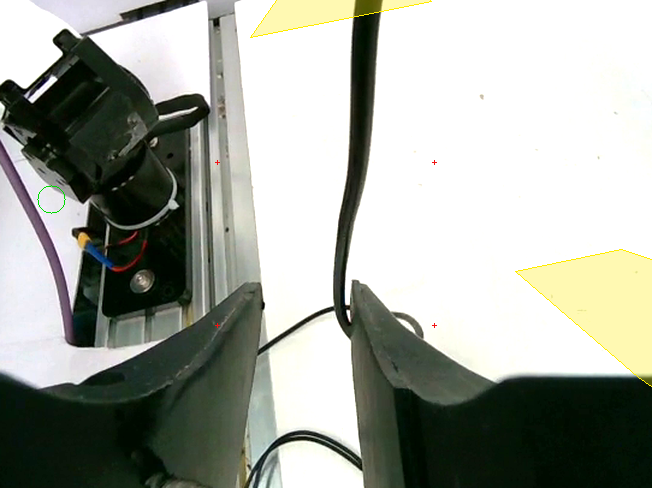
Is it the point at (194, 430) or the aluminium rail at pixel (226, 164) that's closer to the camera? the point at (194, 430)
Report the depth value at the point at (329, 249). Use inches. 13.9 in
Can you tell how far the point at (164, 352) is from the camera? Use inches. 3.5 in
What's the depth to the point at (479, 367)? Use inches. 11.4 in
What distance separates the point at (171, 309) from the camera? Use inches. 14.0 in
